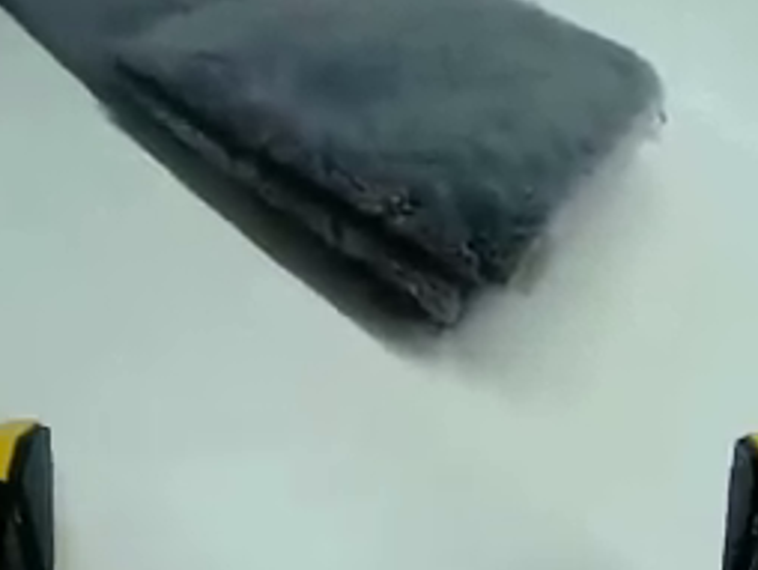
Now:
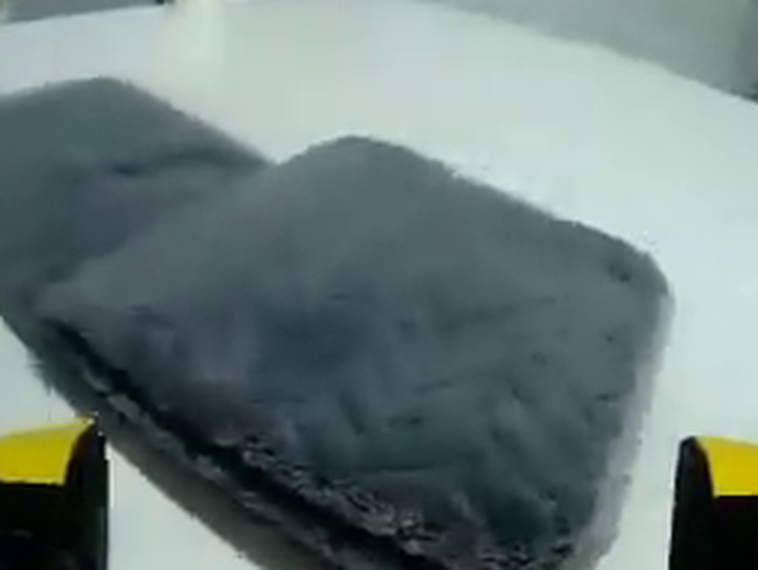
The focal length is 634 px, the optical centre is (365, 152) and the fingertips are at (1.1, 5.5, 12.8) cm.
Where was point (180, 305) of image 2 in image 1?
[235, 49]
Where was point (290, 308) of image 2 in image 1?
[327, 55]
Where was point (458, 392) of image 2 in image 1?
[453, 120]
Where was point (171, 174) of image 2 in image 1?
out of view
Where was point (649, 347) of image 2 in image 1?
[631, 126]
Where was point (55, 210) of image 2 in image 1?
out of view
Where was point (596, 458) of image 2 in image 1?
[565, 185]
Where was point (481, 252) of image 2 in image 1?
[494, 36]
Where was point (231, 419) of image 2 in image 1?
[265, 125]
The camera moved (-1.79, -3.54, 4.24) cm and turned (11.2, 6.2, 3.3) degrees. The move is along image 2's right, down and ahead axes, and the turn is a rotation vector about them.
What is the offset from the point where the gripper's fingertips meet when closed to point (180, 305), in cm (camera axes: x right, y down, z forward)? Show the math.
Match in image 1: (235, 49)
Lens distortion: too large to triangulate
Estimated depth ≈ 17.4 cm
Right of the camera ≈ -5.4 cm
Down from the camera ≈ 4.5 cm
Offset = (right, down, depth) - fingertips = (-5.4, 4.5, 17.4) - (1.1, 5.5, 12.8) = (-6.5, -1.0, 4.6) cm
If I closed now, would that point be between the fingertips? no
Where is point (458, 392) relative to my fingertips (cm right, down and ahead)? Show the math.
Match in image 1: (453, 120)
Lens distortion: too large to triangulate
Estimated depth ≈ 15.8 cm
Right of the camera ≈ 2.4 cm
Down from the camera ≈ 6.4 cm
Offset = (right, down, depth) - fingertips = (2.4, 6.4, 15.8) - (1.1, 5.5, 12.8) = (1.3, 0.9, 3.0) cm
If I closed now, would that point be between the fingertips? no
